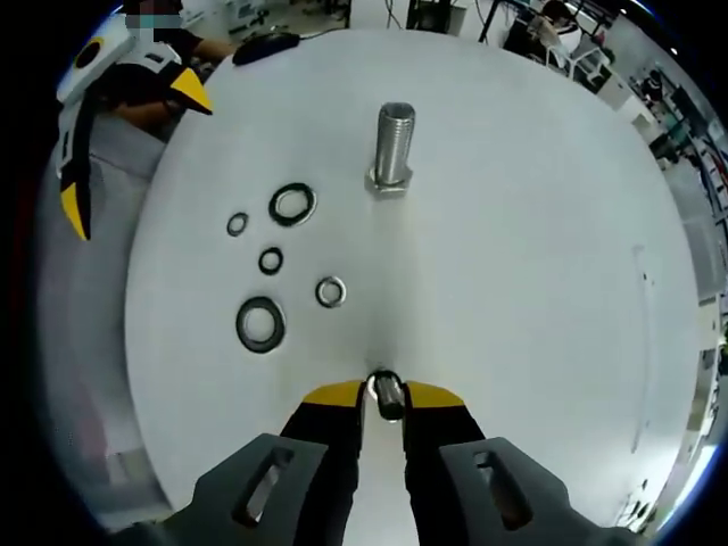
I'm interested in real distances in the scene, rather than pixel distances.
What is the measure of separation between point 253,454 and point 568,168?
0.334 m

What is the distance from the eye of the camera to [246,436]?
12.0 cm

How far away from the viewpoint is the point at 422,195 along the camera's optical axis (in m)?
0.163

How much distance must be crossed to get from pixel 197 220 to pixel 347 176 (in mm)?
128

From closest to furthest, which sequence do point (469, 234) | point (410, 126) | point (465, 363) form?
point (410, 126) → point (465, 363) → point (469, 234)

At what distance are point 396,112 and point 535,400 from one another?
206 millimetres

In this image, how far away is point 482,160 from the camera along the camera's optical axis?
0.575 ft

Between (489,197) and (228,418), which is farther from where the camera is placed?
(489,197)

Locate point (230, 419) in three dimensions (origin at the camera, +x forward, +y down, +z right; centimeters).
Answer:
(12.3, 9.7, -9.7)

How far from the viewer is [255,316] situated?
140 millimetres

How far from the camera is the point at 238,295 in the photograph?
0.469 ft

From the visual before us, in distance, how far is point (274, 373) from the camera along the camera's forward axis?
13.2 cm

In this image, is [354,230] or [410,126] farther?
[354,230]

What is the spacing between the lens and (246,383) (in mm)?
130

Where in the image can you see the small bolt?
(389,388)

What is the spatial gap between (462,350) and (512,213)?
0.113 metres

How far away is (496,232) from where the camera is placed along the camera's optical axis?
0.159m

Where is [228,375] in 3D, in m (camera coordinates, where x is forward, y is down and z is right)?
(0.130, 0.065, -0.096)
